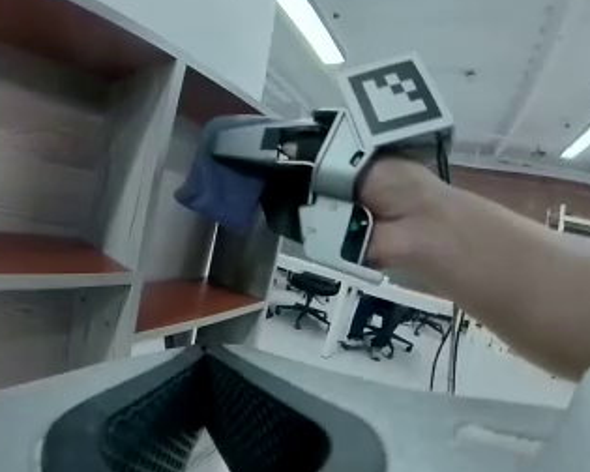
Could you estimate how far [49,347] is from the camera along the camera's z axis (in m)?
0.263

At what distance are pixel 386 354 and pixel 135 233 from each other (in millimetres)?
3057

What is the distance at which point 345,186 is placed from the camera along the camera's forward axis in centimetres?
19.3

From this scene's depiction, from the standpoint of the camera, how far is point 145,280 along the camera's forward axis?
386 millimetres

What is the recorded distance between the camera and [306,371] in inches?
3.83

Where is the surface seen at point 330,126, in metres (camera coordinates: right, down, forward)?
(0.028, -0.079, 0.202)

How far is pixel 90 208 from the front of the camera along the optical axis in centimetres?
26.8

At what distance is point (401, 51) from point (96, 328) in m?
3.288

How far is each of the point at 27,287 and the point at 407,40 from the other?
10.429 feet

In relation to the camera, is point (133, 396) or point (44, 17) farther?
point (44, 17)

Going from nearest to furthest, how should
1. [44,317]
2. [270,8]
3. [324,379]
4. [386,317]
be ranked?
[324,379] < [44,317] < [270,8] < [386,317]

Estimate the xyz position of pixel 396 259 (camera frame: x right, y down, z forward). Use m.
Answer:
(0.073, 0.017, 0.210)

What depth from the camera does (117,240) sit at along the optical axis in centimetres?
23.9

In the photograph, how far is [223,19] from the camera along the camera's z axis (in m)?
0.418

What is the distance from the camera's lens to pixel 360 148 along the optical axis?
18.5cm

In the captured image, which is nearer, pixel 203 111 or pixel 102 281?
pixel 102 281

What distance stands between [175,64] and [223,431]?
270 mm
